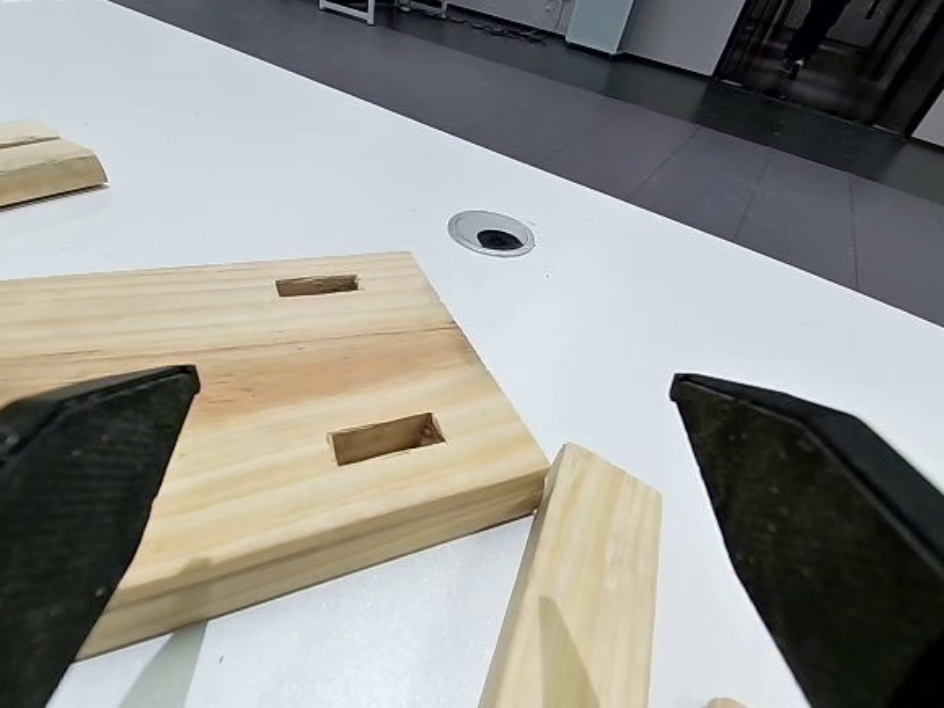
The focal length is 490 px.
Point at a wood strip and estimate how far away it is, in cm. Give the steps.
Location: (576, 635)
Endpoints: (518, 573), (653, 611)
Size in pixels = √((653 − 518)² + (611 − 573)²) = 140 px
True size ≈ 3.8 cm
Depth = focal length × true size ÷ size in pixels = 490 × 3.8 ÷ 140 = 13.3 cm
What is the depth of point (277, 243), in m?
0.28
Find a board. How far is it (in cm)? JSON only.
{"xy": [351, 439], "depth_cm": 16.3}
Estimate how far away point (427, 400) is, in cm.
17.7
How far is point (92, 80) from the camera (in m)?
0.41
